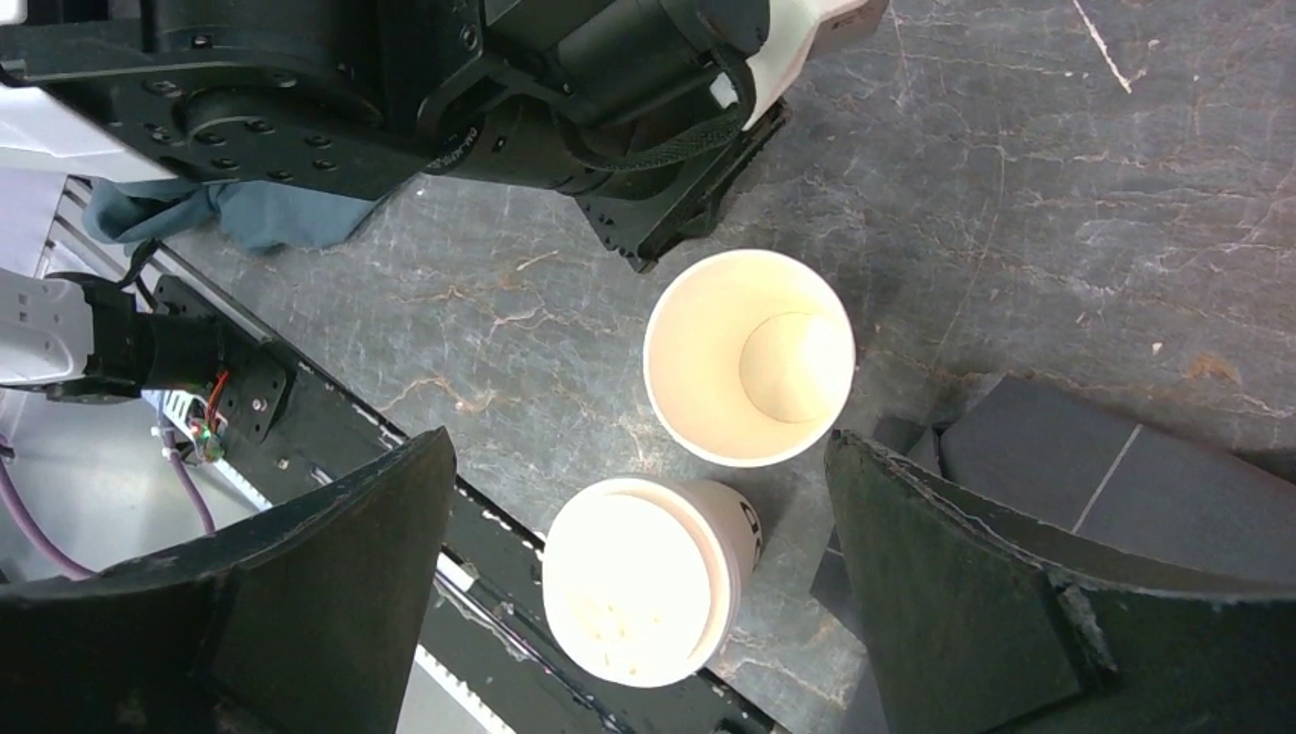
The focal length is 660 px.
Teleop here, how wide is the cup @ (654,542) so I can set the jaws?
8.7 cm
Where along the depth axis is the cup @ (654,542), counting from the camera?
27.3 cm
